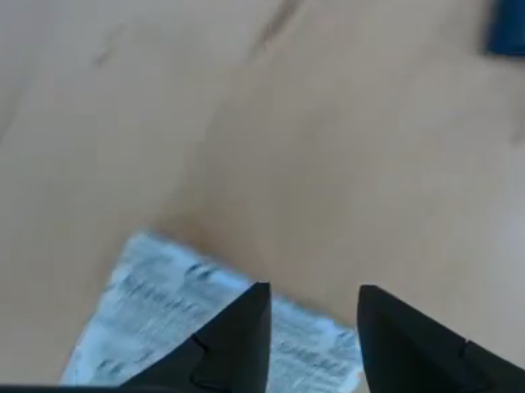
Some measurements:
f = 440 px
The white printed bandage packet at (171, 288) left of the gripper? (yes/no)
yes

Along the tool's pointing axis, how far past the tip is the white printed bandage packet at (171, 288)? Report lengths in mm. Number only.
23

